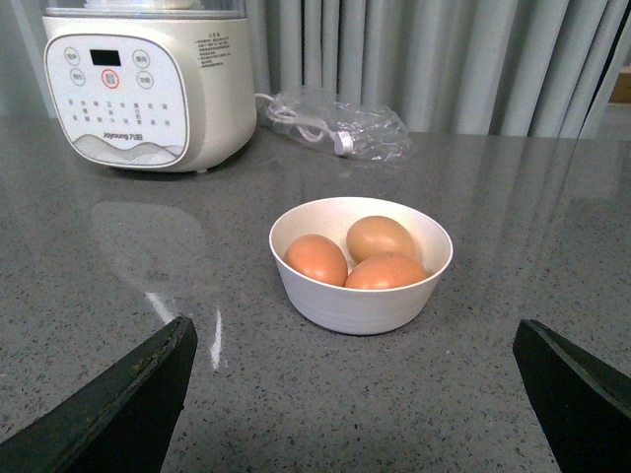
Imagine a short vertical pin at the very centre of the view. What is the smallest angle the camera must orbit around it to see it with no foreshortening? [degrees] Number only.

30

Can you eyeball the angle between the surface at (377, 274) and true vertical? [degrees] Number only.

73

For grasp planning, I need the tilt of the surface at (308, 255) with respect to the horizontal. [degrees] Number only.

13

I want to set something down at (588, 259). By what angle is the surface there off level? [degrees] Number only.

0

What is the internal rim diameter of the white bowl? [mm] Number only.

112

